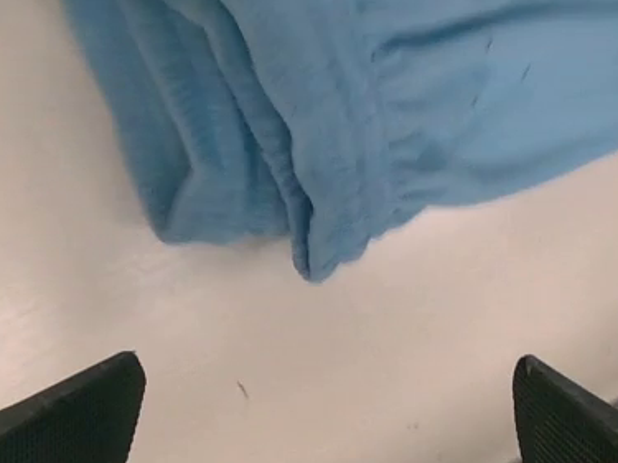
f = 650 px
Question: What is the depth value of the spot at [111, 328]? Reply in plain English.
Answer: Around 28 centimeters.

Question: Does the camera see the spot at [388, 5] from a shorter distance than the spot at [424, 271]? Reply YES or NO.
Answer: YES.

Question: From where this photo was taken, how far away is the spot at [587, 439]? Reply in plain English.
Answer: 10 centimeters.

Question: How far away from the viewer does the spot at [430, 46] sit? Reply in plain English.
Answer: The depth is 26 centimeters.

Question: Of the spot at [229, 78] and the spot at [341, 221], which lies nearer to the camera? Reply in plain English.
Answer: I'd say the spot at [229, 78].

